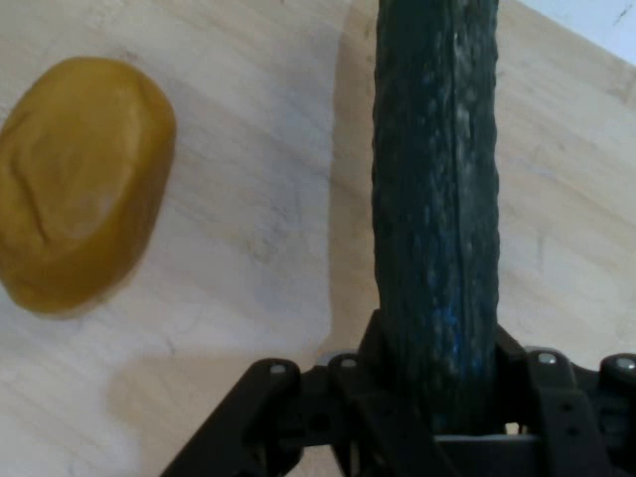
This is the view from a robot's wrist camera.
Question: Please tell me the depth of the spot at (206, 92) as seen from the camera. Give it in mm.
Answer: 253

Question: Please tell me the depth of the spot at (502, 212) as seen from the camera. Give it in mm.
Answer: 244

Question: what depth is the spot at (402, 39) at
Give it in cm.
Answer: 15.1

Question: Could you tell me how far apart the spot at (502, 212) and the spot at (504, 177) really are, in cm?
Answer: 1.5

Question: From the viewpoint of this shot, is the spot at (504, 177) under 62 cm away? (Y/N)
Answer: Y

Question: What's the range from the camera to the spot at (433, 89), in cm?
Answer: 14.5

